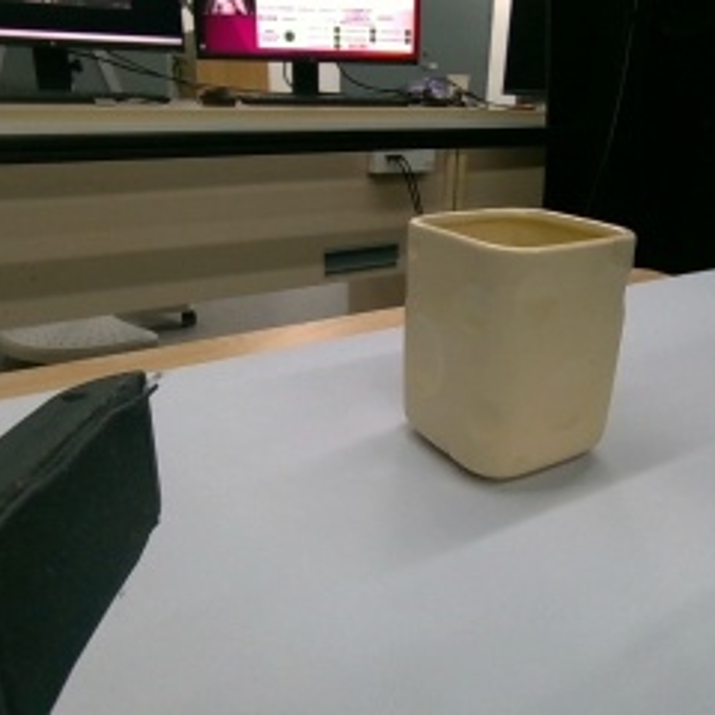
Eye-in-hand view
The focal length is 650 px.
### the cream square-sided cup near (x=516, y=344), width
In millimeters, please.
100 millimeters

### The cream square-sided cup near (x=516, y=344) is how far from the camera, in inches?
10.4 inches

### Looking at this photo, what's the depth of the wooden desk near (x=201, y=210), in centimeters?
139.8 centimeters

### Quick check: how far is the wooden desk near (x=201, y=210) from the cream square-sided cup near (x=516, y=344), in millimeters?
1262 millimeters

